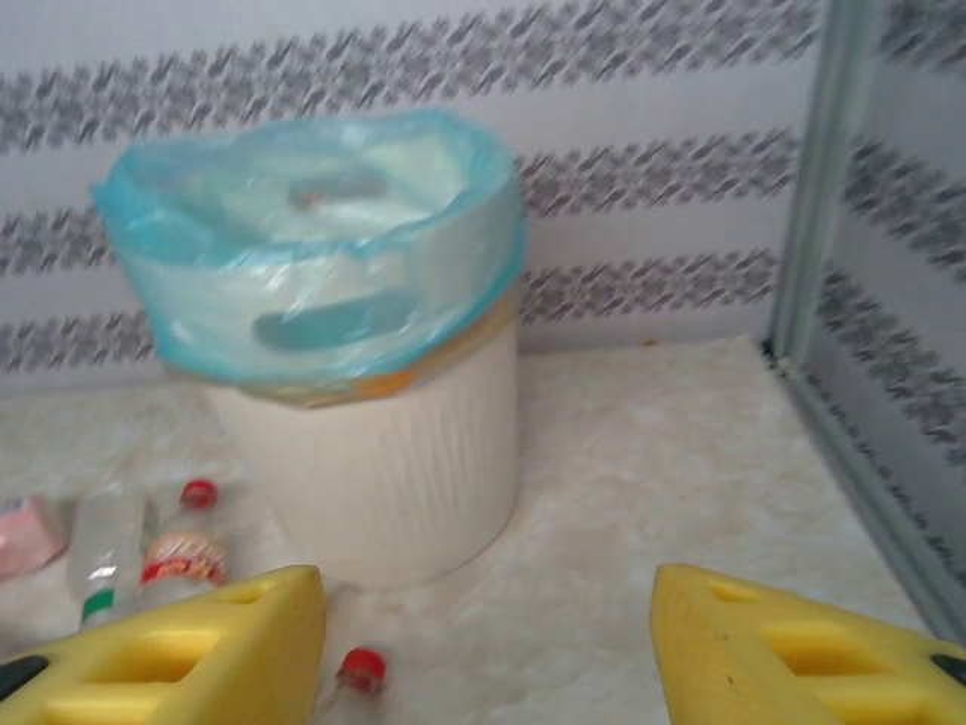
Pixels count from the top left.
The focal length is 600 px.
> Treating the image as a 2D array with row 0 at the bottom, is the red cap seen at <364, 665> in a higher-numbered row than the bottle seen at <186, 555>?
No.
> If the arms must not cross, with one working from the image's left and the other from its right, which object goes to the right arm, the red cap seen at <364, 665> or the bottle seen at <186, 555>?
The red cap.
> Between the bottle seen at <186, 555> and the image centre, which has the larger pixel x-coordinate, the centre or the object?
The centre.
